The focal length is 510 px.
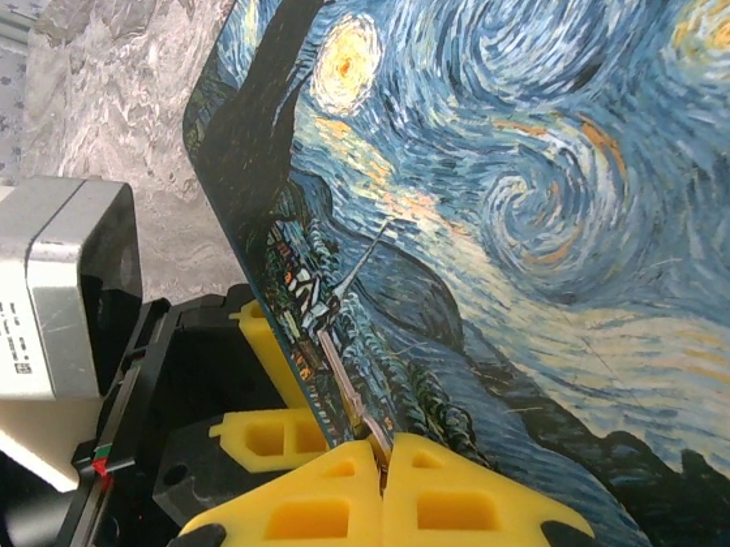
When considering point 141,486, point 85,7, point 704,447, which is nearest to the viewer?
point 704,447

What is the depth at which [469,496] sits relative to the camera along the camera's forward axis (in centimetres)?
7.1

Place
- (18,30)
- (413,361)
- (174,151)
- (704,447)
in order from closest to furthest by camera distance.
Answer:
(704,447) < (413,361) < (174,151) < (18,30)

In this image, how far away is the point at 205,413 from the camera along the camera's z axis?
0.14 meters

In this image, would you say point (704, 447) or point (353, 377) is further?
point (353, 377)

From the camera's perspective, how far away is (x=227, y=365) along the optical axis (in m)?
0.15

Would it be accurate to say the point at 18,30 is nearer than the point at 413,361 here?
No

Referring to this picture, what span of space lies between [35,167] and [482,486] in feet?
2.10

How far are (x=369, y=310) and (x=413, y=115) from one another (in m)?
0.04

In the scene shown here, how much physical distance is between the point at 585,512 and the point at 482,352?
29 millimetres

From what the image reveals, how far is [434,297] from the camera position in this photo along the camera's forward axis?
88 millimetres

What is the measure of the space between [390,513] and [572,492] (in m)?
0.03

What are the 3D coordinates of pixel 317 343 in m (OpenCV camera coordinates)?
(-0.010, 0.015, 0.107)

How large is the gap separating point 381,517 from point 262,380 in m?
0.09

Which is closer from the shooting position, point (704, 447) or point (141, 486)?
point (704, 447)

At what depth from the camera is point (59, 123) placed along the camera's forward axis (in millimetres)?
514

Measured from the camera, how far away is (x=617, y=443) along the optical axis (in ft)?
0.24

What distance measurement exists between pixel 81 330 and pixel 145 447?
3.7 centimetres

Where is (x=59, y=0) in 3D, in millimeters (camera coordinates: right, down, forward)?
(-326, -291, 545)

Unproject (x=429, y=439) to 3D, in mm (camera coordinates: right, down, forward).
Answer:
(11, 30, 90)

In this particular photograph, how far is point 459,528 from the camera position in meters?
0.07

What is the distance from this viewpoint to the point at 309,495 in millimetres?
72

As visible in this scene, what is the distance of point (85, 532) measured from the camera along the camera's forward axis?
10.3cm
